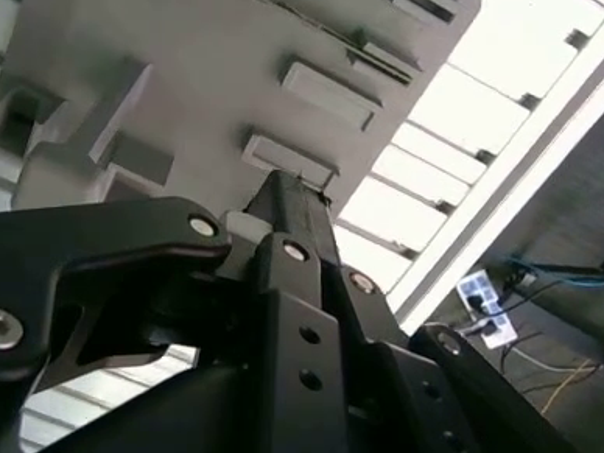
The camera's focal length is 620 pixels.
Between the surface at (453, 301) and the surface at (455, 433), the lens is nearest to the surface at (455, 433).
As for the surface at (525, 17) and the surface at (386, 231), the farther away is the surface at (386, 231).
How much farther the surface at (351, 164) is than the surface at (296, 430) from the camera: 11.8 inches.
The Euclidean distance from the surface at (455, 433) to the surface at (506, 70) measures 12.1 inches.
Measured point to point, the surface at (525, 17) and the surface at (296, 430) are 12.8 inches apart.
